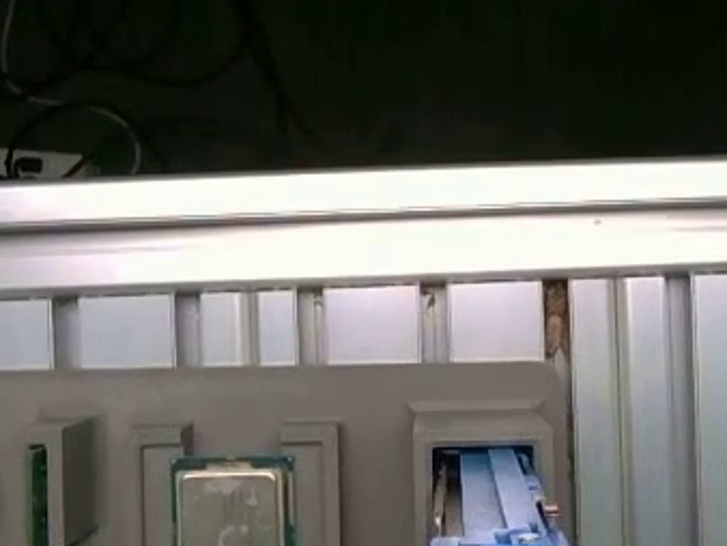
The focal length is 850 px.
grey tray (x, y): x=7, y=407
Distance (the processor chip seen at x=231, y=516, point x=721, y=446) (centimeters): 15.7
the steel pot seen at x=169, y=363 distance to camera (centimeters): not in view
